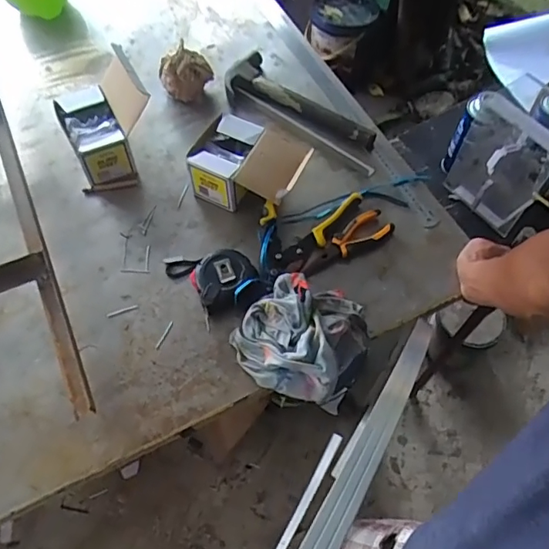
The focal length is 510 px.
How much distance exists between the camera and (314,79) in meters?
0.950

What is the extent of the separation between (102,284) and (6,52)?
63.4cm

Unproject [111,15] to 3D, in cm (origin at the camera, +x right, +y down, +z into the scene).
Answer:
(-39.2, -62.4, 123.7)

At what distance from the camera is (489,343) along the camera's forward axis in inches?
52.17

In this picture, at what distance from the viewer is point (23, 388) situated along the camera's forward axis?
67.0cm

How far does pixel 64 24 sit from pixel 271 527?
123.8cm

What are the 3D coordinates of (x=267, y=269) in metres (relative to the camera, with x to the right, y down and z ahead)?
(-0.010, -0.007, 0.735)

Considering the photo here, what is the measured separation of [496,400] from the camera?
1.472 m

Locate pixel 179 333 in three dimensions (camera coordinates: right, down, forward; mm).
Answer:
(-130, 81, 703)

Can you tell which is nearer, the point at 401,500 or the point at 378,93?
the point at 401,500

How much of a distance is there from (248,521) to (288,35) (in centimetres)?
112.2

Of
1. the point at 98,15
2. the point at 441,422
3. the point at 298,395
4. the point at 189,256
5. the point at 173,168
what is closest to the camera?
the point at 298,395

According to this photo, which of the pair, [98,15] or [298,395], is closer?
[298,395]

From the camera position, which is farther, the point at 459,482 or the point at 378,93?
the point at 378,93

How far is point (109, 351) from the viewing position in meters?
0.688

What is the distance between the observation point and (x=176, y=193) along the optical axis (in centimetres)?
82.9

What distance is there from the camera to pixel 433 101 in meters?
1.873

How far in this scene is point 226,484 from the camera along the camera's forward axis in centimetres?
133.5

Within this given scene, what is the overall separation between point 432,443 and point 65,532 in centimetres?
96.1

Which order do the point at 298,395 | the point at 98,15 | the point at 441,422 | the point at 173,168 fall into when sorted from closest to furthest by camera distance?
the point at 298,395 → the point at 173,168 → the point at 98,15 → the point at 441,422

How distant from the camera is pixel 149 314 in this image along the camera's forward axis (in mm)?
716

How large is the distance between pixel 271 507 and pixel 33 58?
117.4 cm

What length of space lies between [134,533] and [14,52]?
1.121 metres
